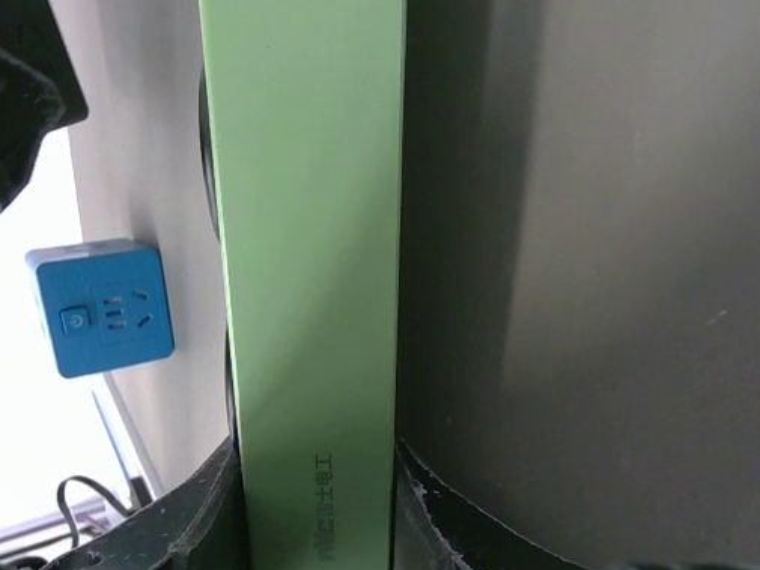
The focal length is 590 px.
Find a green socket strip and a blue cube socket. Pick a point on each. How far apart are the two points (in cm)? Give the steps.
Green socket strip: pixel (303, 75), depth ≈ 8.5 cm
Blue cube socket: pixel (100, 292), depth ≈ 29.0 cm
Difference in the image plane ≈ 11.2 cm
Depth difference = 29.0 - 8.5 = 20.5 cm
Distance = √(difference in the image plane² + depth difference²) = √(11.2² + 20.5²) = 23.4 cm
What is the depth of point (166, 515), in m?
0.093
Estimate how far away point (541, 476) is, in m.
0.109
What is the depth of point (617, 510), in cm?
9.6
